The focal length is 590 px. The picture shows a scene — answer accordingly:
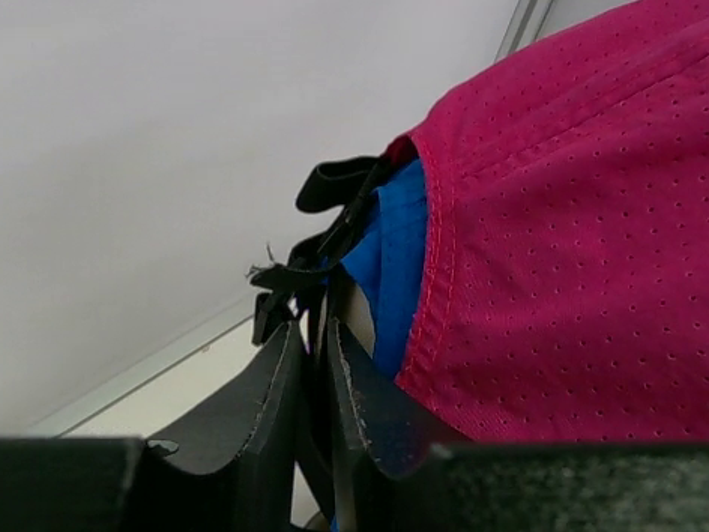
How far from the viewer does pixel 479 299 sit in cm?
11.8

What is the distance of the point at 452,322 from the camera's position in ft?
0.390

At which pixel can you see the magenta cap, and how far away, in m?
(616, 230), 0.111 m

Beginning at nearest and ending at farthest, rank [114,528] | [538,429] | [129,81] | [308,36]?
[114,528], [538,429], [129,81], [308,36]

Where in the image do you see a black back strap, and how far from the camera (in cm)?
(323, 251), 14.2 cm

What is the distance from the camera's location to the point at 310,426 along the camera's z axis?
0.412ft

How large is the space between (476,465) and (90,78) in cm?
37.0

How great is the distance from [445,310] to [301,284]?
0.036 m

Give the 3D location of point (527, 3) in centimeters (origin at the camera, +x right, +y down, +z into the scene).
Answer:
(19.0, -28.8, 65.7)

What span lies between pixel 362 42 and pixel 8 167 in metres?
0.306

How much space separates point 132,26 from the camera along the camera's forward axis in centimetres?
34.0

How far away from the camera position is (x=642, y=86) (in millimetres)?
114

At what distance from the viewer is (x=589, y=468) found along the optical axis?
0.112 feet

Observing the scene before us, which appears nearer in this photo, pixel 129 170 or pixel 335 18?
pixel 129 170

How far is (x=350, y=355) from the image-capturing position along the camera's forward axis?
11.8 centimetres

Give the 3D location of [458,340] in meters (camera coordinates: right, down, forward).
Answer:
(0.020, 0.015, 0.118)

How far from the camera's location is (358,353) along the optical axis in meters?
0.118

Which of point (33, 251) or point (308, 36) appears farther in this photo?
point (308, 36)

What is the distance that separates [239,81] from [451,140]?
0.340m
